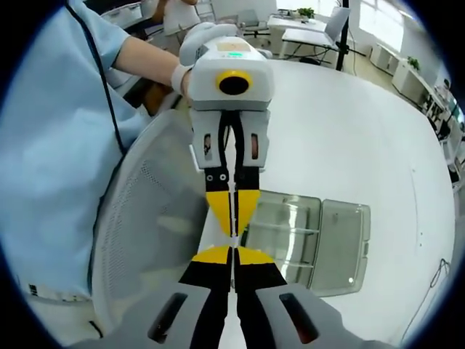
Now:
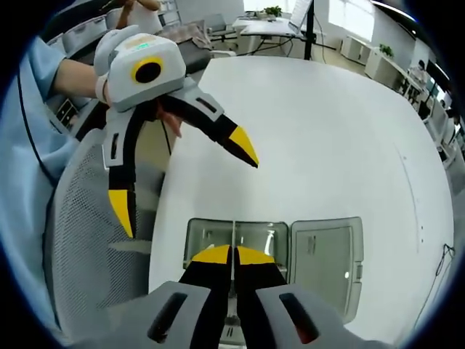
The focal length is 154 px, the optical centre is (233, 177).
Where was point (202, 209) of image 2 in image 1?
hidden
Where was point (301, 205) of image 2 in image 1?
[328, 191]
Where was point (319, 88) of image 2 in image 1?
[348, 100]
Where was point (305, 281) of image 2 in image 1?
[328, 246]
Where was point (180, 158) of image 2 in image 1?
hidden
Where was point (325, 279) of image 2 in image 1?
[342, 248]
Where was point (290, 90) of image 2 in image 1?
[324, 99]
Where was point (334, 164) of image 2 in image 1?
[354, 165]
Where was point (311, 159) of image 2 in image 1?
[337, 159]
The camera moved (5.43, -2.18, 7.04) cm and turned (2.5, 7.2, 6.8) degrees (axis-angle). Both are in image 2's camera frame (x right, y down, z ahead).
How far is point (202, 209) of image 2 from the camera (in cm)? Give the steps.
Same point in image 1: hidden, so can't triangulate
Depth ~ 22.4 cm
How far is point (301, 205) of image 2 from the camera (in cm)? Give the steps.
Same point in image 1: (328, 191)
Lens distortion: too large to triangulate
Depth ~ 20.9 cm
